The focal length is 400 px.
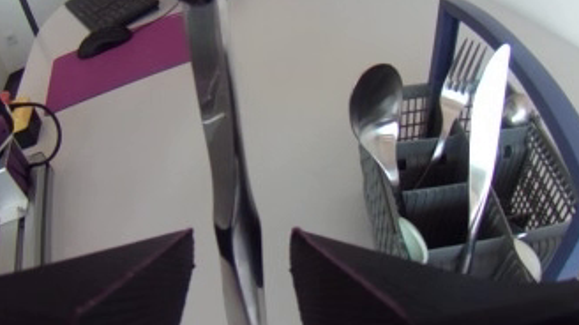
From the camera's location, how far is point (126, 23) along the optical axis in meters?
0.832

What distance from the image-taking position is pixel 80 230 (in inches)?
16.43

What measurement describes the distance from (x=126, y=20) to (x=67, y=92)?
10.75 inches

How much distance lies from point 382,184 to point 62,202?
0.396m

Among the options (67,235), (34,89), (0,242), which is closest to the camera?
(0,242)

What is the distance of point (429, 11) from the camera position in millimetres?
710

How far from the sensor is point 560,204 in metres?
0.260

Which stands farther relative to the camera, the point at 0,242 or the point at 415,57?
the point at 415,57

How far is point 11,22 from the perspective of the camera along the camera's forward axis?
2150 millimetres

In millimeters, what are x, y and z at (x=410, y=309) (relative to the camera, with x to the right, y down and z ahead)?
(16, 19, 48)

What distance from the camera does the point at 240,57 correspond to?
0.652 metres

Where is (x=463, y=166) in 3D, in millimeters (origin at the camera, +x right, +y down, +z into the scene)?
(139, 5, 299)

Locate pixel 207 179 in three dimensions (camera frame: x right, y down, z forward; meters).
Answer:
(-0.094, 0.020, 0.457)

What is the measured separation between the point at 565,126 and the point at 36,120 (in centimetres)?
68.0

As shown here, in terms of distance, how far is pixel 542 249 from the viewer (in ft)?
0.794

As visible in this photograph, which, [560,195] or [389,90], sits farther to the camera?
[560,195]

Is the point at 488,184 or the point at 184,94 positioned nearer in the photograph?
the point at 488,184

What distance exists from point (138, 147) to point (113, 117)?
0.101m

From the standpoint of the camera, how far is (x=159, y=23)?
806mm

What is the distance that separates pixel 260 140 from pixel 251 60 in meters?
0.201

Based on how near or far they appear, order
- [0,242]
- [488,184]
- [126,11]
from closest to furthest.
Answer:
[488,184] < [0,242] < [126,11]

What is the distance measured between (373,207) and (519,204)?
0.144 meters

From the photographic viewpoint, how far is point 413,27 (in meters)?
0.668
